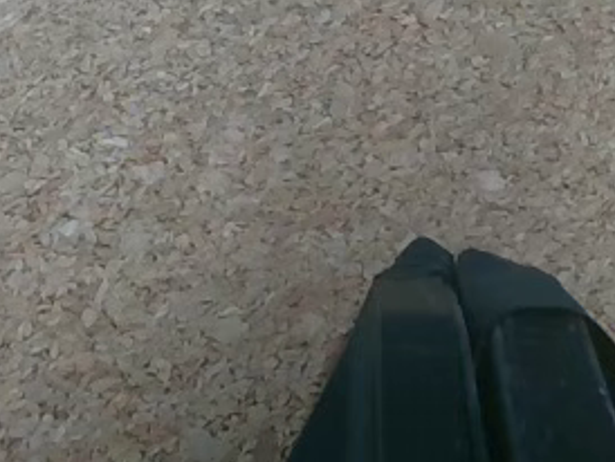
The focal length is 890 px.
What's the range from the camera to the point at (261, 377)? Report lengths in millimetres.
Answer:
Approx. 100 millimetres.
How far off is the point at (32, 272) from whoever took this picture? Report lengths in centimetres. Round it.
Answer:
Approx. 11 centimetres.
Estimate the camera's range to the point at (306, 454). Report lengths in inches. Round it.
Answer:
Approx. 3 inches.
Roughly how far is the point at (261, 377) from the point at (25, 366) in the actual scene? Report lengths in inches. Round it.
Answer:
Approx. 1 inch.
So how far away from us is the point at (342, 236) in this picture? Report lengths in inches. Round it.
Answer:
Approx. 4 inches.
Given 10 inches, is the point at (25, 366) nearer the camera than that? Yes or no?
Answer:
Yes.
